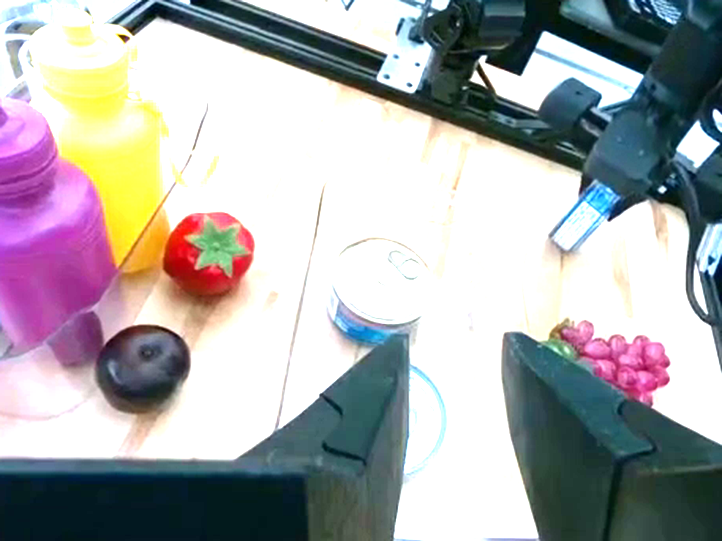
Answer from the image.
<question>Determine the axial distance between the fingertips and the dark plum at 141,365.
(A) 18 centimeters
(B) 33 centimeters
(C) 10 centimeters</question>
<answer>(A) 18 centimeters</answer>
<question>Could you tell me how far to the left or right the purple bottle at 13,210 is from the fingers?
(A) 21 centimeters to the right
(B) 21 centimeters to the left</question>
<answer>(B) 21 centimeters to the left</answer>
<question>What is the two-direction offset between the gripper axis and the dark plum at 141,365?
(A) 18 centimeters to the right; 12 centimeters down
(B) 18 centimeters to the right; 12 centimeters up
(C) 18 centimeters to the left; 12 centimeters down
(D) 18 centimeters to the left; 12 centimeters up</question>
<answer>(C) 18 centimeters to the left; 12 centimeters down</answer>
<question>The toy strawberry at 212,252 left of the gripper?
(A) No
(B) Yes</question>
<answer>(B) Yes</answer>
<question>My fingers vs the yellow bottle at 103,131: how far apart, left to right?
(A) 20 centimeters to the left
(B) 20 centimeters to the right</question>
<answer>(A) 20 centimeters to the left</answer>
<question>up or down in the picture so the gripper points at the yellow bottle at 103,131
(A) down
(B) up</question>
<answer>(B) up</answer>
